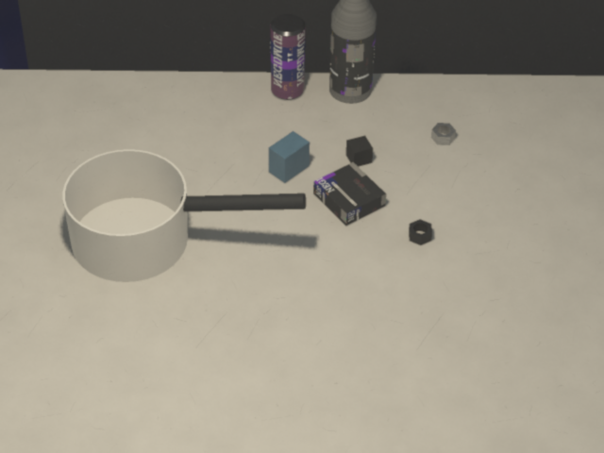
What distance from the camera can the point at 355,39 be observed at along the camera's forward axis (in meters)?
2.198

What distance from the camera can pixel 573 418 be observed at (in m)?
1.869

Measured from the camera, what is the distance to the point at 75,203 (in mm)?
2065

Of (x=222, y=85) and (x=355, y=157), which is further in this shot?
(x=222, y=85)

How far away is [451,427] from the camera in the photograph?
185.7 cm

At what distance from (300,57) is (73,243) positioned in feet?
1.553

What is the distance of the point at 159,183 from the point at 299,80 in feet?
1.026

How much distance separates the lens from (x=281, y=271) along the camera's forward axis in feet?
6.693

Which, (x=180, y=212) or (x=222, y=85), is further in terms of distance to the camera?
(x=222, y=85)

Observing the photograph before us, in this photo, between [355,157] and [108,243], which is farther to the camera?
[355,157]

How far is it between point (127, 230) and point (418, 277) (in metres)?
0.419

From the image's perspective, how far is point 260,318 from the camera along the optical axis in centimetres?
197.9

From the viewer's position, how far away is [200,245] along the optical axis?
6.799 feet

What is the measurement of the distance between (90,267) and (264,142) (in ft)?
1.184

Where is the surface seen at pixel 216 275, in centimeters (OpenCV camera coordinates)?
(-11.9, 6.8, 203.4)

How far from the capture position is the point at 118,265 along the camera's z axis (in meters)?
1.997

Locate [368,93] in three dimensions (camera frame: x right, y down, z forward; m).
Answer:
(0.105, -0.208, 2.295)
